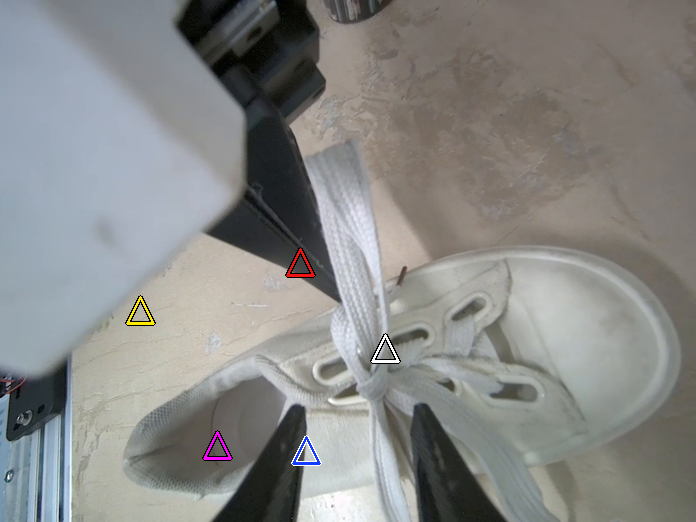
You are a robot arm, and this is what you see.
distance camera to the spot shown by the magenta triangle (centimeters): 18.1
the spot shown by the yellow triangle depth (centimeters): 30.1
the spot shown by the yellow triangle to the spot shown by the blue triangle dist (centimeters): 26.0
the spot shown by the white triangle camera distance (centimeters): 10.9
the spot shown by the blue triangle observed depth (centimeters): 12.3
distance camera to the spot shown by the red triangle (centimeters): 11.2
